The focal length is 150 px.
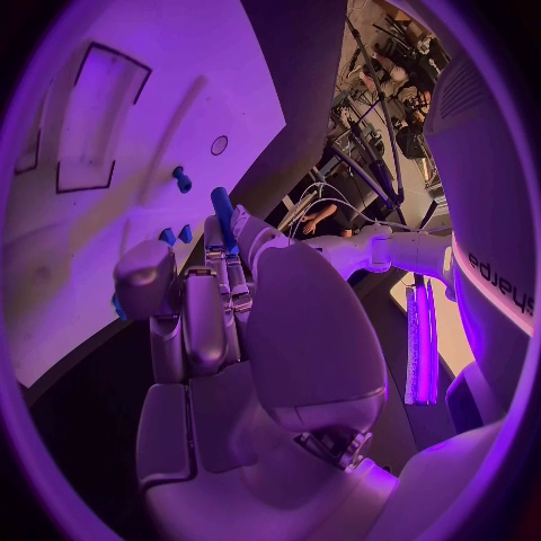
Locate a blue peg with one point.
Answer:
(223, 216)

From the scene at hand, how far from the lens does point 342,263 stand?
326 mm

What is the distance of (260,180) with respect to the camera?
1.059ft

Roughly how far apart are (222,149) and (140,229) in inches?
4.73

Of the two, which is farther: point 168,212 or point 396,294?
point 396,294

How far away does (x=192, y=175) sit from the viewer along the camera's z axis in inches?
5.71

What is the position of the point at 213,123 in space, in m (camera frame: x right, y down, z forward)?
(-0.050, -0.110, 0.113)

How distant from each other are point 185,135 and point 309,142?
343mm

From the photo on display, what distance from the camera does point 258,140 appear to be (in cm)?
19.2

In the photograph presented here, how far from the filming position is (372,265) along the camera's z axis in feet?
1.19

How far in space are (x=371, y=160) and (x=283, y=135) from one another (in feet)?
1.91

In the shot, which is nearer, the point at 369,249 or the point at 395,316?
the point at 369,249

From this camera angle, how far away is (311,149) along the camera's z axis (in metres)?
0.39

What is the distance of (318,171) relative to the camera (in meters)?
1.11

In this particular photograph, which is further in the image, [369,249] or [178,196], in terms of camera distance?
[369,249]

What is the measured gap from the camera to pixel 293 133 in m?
0.25

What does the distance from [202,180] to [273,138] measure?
0.436ft

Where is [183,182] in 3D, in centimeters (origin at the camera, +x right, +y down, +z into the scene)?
(-7.8, -6.6, 12.2)
